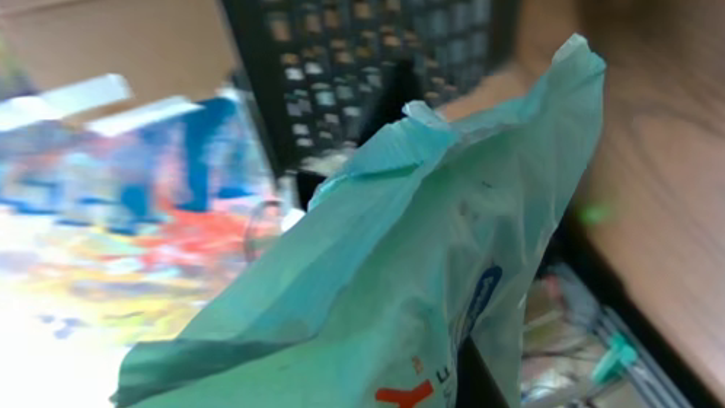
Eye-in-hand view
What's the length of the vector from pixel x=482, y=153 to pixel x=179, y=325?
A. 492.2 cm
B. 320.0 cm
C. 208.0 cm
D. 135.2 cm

D

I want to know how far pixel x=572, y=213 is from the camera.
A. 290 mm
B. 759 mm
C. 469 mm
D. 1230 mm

C

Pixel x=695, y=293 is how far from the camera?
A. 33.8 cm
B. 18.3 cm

A

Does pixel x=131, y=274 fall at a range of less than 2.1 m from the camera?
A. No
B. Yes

B

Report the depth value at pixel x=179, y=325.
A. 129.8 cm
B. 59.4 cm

A

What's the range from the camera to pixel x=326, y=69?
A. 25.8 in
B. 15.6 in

B

